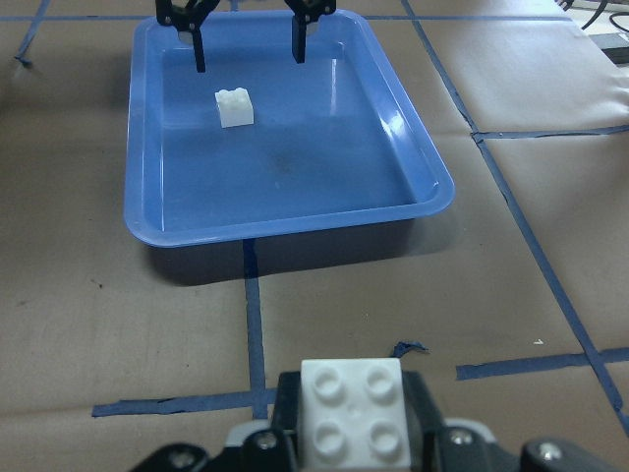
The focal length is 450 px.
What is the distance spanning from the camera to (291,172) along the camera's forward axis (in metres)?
0.419

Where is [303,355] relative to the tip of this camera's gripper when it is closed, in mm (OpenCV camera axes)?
(-23, 24, 152)

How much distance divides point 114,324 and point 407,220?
0.798 feet

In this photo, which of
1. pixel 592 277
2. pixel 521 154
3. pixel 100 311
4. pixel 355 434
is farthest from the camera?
pixel 521 154

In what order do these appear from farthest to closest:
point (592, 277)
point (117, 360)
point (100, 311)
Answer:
point (592, 277), point (100, 311), point (117, 360)

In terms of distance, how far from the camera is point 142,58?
46.4 centimetres

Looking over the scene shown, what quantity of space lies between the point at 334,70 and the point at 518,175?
9.31 inches

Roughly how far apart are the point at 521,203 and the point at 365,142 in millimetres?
157

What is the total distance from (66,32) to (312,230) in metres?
0.430

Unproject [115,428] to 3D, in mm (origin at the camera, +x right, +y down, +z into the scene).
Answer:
(-124, 118, 274)

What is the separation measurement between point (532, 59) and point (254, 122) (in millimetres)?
372

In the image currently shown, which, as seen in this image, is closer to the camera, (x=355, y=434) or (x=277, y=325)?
(x=355, y=434)

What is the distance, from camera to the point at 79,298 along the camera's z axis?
1.069ft

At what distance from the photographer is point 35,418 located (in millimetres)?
275

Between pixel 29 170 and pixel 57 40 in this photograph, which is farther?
pixel 57 40

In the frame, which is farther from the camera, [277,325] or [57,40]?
[57,40]

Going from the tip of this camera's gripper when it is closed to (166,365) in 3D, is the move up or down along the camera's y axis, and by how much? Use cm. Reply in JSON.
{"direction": "down", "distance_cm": 2.8}

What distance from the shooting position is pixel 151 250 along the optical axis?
14.01 inches

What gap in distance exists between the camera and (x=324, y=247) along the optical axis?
0.369m

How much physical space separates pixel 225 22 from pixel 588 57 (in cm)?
46.3

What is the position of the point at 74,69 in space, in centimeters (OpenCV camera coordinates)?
(-27.0, -17.9, 49.6)

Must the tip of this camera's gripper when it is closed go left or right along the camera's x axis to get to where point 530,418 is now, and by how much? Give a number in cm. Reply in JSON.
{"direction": "right", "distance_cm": 12.6}

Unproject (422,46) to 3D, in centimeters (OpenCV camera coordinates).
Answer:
(12.9, -23.7, 57.7)

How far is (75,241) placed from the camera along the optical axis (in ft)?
1.170

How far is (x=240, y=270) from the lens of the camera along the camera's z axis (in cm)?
34.9

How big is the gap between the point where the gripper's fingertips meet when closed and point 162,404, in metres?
0.173

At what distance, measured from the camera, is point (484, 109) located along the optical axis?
1.647ft
